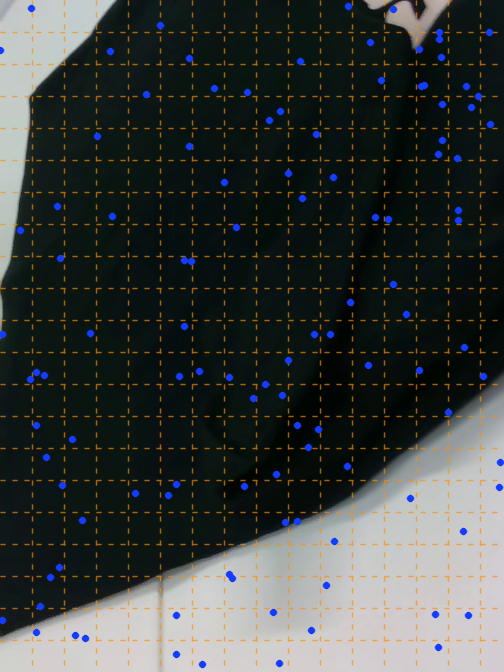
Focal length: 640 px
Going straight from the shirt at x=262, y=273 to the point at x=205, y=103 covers 0.159 metres.
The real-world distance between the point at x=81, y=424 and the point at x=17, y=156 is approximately 0.372 metres.
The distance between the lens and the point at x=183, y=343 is 0.332 metres.
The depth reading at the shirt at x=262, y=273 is 0.293 metres.
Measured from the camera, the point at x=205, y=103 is 0.397 metres away.
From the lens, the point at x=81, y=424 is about 0.377 metres away.
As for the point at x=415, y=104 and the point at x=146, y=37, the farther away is the point at x=146, y=37.
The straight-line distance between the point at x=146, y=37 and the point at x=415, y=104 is 0.298 metres.
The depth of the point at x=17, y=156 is 0.636 metres.
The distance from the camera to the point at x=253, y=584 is 0.249 metres.
